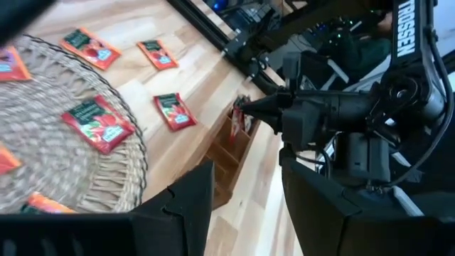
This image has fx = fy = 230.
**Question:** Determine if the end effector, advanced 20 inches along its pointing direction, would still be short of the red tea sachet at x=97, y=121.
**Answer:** nope

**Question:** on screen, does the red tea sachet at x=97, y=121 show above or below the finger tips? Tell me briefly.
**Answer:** In the picture, the red tea sachet at x=97, y=121 is above the finger tips.

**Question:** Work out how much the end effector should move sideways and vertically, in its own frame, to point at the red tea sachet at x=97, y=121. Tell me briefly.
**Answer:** Go 7.6 inches left and 1.7 inches down.

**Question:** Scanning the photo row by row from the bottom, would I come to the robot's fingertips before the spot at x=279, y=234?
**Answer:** Nope.

